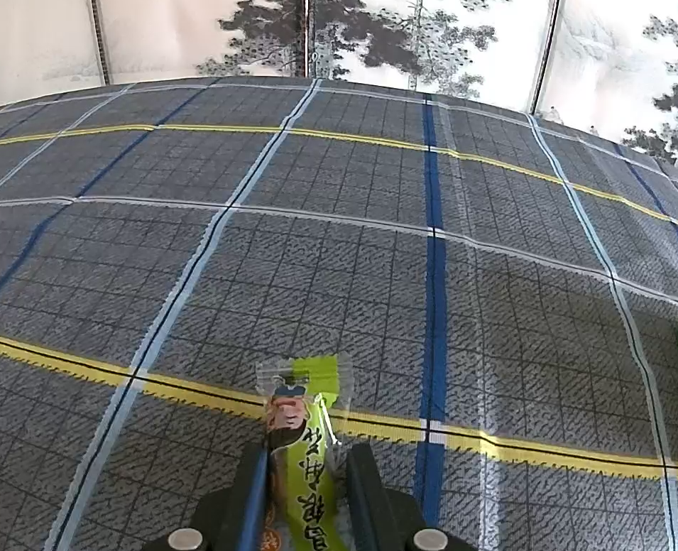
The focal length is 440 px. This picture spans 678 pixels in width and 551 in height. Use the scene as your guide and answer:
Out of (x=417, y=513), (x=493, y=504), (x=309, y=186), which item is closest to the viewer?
(x=417, y=513)

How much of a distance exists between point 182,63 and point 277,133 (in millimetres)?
717

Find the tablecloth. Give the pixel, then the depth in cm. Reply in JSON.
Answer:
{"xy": [314, 192], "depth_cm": 23.8}

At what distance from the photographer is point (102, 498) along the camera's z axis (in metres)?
0.106

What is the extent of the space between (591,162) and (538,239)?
0.175 m

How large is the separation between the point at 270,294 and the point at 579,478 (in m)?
0.137

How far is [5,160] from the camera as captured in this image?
288 millimetres

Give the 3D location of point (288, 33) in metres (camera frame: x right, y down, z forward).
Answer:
(-0.088, -0.485, 0.768)

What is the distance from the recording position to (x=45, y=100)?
417mm

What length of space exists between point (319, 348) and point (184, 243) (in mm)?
89

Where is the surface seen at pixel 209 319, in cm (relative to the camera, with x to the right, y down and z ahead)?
(-5.0, 1.6, 16.4)

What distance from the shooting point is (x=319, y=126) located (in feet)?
1.024

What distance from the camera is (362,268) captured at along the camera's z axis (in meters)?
0.192

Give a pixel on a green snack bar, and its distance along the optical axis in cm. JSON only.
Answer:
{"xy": [310, 483], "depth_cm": 10.2}

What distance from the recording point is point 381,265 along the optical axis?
0.636 ft

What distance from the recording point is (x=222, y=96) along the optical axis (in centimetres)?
36.5

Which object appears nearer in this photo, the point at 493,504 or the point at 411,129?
the point at 493,504

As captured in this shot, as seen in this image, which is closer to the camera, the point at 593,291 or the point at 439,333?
the point at 439,333

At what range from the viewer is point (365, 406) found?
13.9cm
